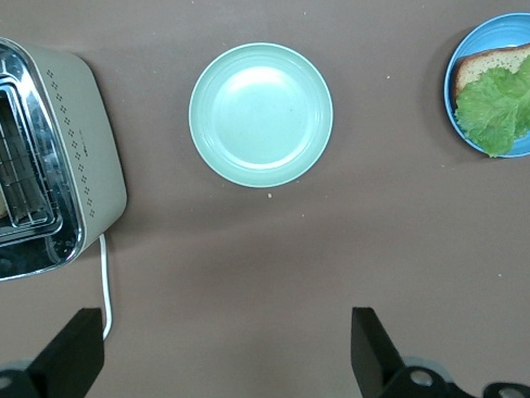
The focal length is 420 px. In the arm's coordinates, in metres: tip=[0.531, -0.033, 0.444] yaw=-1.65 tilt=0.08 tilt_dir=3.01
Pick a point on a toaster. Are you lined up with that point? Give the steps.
Toaster: pixel (28, 100)
Going straight down, the gripper lands at: (249, 147)
Gap right in the picture ≈ -0.217 m
Gap up in the picture ≈ 0.076 m
Picture right, in the arm's axes = (cos(yaw), sin(yaw)) = (cos(-1.65), sin(-1.65)) = (-0.079, -0.997)
Picture up, in the arm's axes = (-sin(yaw), cos(yaw)) = (0.997, -0.079)
Move = gap right × picture right + gap up × picture up = -0.217 × (-0.079, -0.997) + 0.076 × (0.997, -0.079) = (0.093, 0.210) m
Target = tip + move = (0.531, -0.033) + (0.093, 0.210) = (0.624, 0.177) m
Distance to move = √(0.093² + 0.210²) = 0.230 m
Lined up (within 0.02 m)? 0.230 ≥ 0.02, so no
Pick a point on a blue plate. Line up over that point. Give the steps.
Blue plate: pixel (260, 106)
Going straight down, the gripper lands at: (249, 147)
Gap right in the picture ≈ 0.016 m
Gap up in the picture ≈ 0.057 m
Picture right, in the arm's axes = (cos(yaw), sin(yaw)) = (cos(-1.65), sin(-1.65)) = (-0.079, -0.997)
Picture up, in the arm's axes = (-sin(yaw), cos(yaw)) = (0.997, -0.079)
Move = gap right × picture right + gap up × picture up = 0.016 × (-0.079, -0.997) + 0.057 × (0.997, -0.079) = (0.056, -0.020) m
Target = tip + move = (0.531, -0.033) + (0.056, -0.020) = (0.587, -0.053) m
Distance to move = √(0.056² + (-0.020)²) = 0.059 m
Lined up before moving (within 0.02 m)? 0.059 ≥ 0.02, so no
